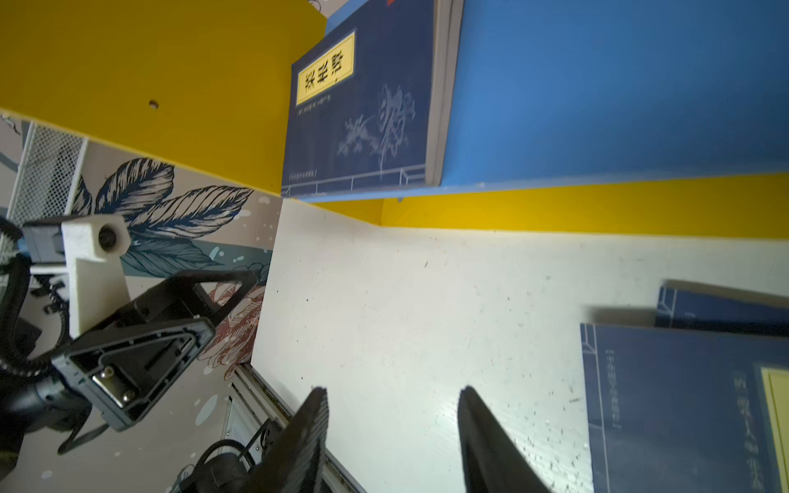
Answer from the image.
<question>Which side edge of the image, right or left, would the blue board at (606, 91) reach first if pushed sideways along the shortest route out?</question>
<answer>Right.</answer>
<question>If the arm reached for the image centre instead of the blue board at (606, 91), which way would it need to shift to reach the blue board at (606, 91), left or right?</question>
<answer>Right.</answer>
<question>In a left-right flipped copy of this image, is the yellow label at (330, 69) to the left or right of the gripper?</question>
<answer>Right.</answer>
